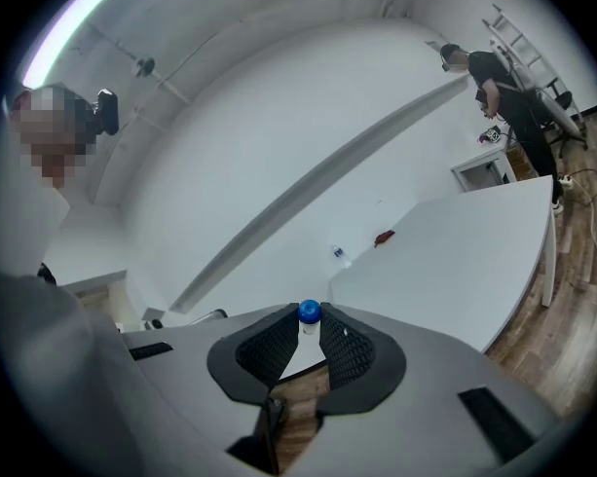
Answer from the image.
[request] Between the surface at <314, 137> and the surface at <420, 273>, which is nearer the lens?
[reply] the surface at <420, 273>
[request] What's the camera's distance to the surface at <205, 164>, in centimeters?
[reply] 100.1 cm
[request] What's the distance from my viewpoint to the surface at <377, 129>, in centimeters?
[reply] 92.9 cm
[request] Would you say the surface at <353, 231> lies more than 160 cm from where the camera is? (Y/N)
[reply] N
